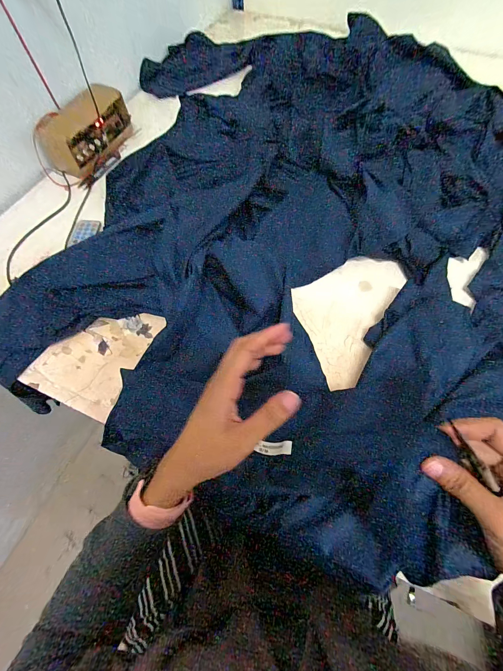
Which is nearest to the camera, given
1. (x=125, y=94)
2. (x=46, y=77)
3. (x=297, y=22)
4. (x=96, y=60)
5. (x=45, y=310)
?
(x=45, y=310)

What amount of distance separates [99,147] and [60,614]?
0.707m

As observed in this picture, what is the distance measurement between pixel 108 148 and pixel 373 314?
1.982 ft

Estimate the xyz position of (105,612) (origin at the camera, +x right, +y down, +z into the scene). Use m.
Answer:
(-0.134, 0.256, 0.270)

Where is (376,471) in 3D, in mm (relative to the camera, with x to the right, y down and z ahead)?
(145, 157, 338)

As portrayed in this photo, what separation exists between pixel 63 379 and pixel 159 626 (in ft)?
1.026

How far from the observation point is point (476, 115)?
1.829 ft

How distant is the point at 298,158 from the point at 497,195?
14.05 inches

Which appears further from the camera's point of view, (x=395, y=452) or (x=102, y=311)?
(x=102, y=311)

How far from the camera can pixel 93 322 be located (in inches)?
17.88

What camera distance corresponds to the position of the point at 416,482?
0.315 meters

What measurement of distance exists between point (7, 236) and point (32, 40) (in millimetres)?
327

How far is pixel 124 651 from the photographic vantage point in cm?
26.5

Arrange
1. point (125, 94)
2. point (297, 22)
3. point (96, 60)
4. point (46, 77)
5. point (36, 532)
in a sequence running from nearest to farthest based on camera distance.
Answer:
1. point (46, 77)
2. point (96, 60)
3. point (125, 94)
4. point (297, 22)
5. point (36, 532)

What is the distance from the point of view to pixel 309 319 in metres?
0.457

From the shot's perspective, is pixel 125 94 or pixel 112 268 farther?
pixel 125 94

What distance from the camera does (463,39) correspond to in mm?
776

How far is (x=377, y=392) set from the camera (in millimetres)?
378

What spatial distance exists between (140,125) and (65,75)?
143mm

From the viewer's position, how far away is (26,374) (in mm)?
414

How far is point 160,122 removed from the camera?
64.7 centimetres

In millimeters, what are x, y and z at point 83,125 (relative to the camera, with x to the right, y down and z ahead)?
(-321, -400, 559)
